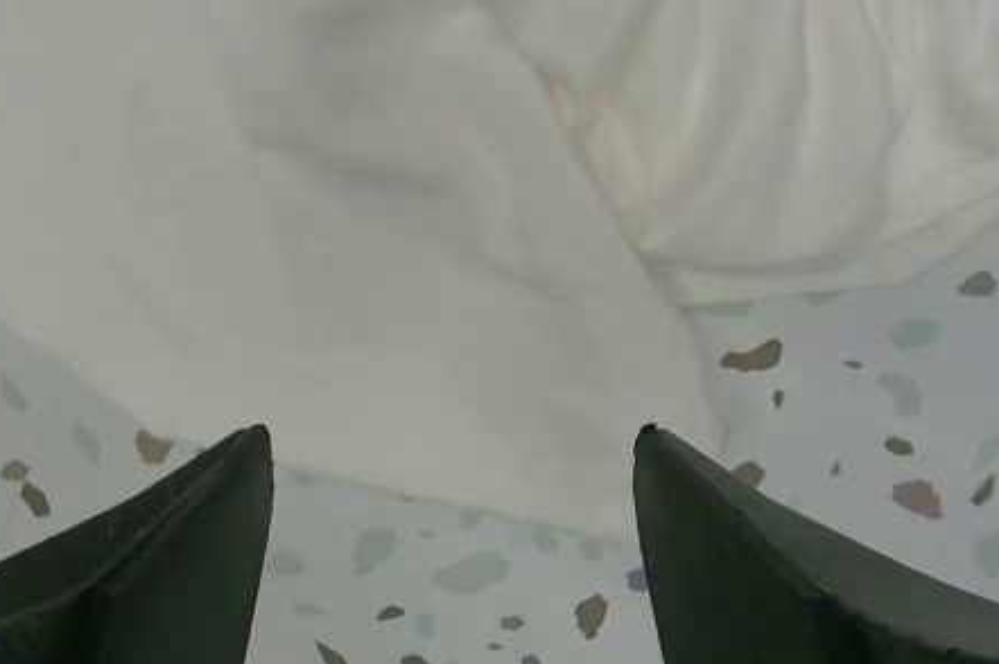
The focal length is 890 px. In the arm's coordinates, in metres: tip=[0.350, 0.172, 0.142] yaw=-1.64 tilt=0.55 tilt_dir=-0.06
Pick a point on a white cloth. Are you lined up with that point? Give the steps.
White cloth: pixel (342, 111)
Going straight down, the gripper lands at: (458, 262)
Error right in the picture ≈ -0.033 m
Error up in the picture ≈ 0.045 m
Picture right, in the arm's axes = (cos(yaw), sin(yaw)) = (cos(-1.64), sin(-1.64)) = (-0.069, -0.998)
Picture up, in the arm's axes = (-sin(yaw), cos(yaw)) = (0.998, -0.069)
Move = error right · picture right + error up · picture up = -0.033 · (-0.069, -0.998) + 0.045 · (0.998, -0.069) = (0.047, 0.030) m
Goal = tip + move = (0.350, 0.172) + (0.047, 0.030) = (0.397, 0.202) m
Distance to move = √(0.047² + 0.030²) = 0.056 m
Lined up (within 0.02 m)? 0.056 ≥ 0.02, so no
